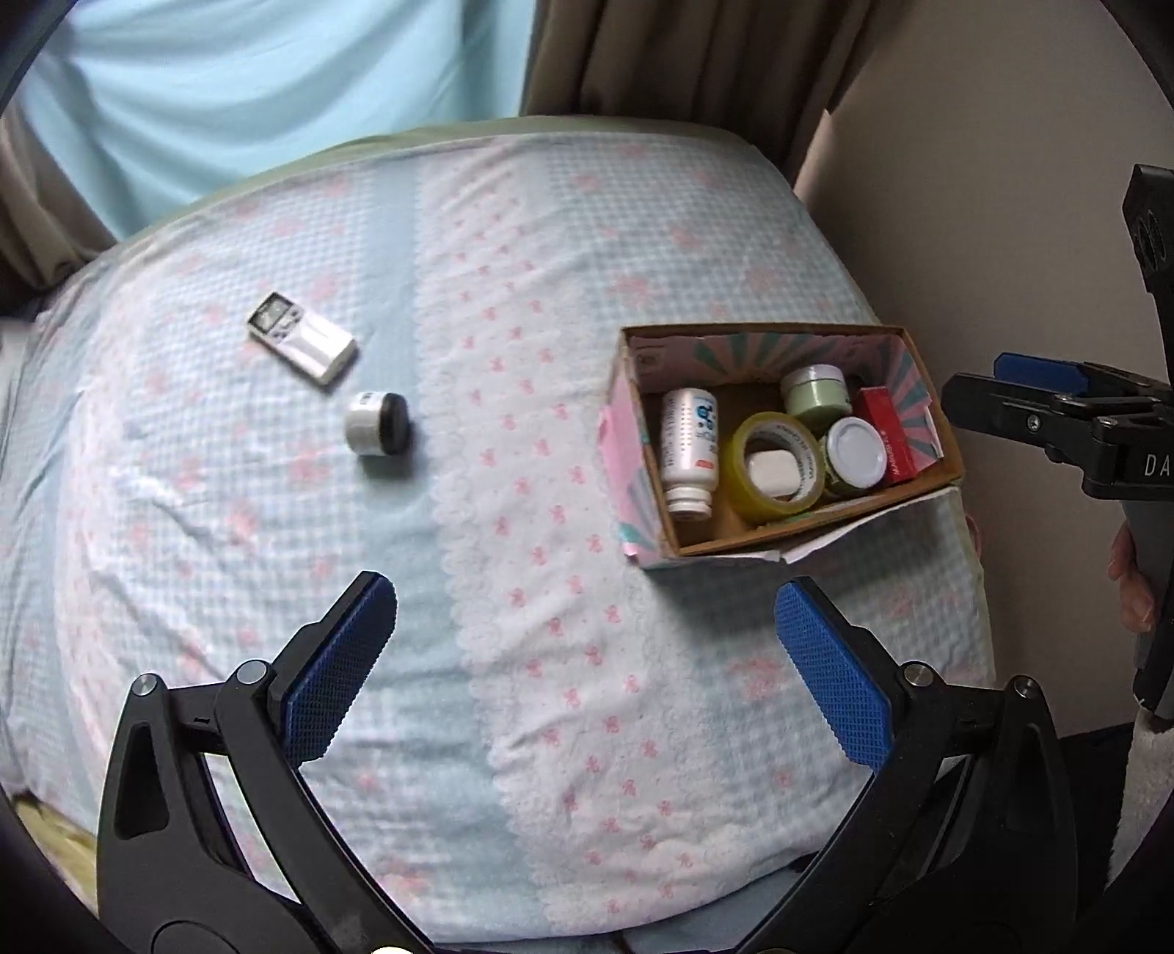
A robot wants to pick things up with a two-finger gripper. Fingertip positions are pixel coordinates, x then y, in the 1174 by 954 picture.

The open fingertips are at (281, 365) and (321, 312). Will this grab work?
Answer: Yes

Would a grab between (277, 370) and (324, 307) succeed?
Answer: Yes

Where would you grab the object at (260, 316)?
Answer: [[274, 363], [320, 310]]

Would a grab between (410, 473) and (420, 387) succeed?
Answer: No

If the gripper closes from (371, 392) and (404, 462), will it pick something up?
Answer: Yes

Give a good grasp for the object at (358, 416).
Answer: [[335, 430], [426, 438]]

